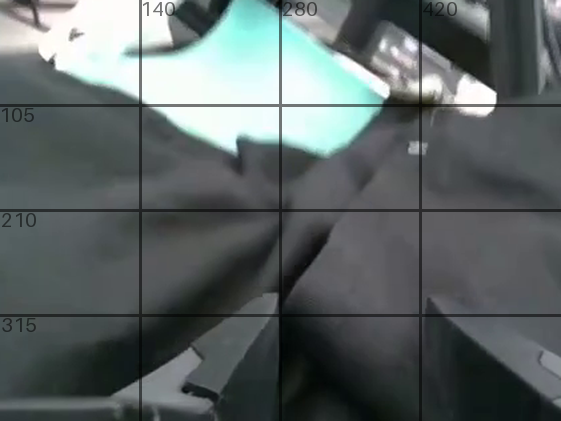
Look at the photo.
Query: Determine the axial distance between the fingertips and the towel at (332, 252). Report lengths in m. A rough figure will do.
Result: ~0.03 m
